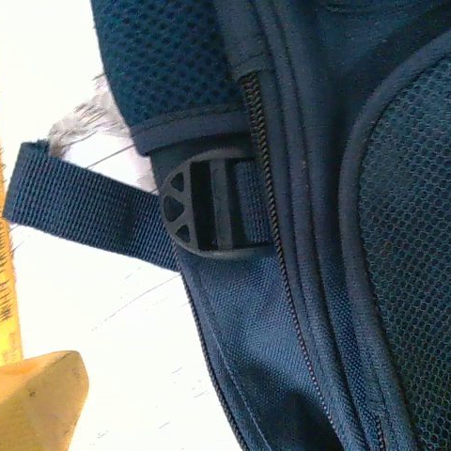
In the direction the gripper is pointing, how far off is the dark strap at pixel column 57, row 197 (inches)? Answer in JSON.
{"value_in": 1.8}
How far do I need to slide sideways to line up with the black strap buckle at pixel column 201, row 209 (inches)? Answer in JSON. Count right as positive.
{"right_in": -0.7}
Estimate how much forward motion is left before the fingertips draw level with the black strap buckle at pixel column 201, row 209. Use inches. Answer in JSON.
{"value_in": 1.1}
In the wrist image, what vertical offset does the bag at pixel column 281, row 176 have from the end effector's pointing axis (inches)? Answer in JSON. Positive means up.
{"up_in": 1.7}
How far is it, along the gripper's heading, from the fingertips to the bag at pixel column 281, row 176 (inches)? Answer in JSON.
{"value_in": 0.8}
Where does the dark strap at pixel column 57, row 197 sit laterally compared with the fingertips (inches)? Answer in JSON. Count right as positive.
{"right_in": -2.7}
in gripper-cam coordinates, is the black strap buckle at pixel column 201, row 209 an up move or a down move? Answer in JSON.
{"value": "up"}
